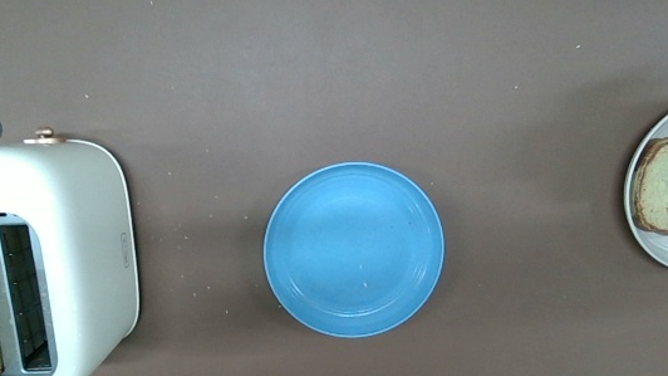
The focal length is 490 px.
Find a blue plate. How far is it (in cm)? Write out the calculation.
Location: (353, 254)
Edge pixels: (264, 249), (443, 249)
Size in the image = 443 − 264 = 179 px
True size ≈ 19.9 cm
Distance = focal length × true size ÷ size in the image = 490 × 19.9 ÷ 179 = 54.5 cm
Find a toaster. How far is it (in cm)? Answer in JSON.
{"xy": [43, 204], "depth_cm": 38.9}
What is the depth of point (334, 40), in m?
0.513
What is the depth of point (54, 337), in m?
0.413
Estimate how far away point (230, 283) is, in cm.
57.0
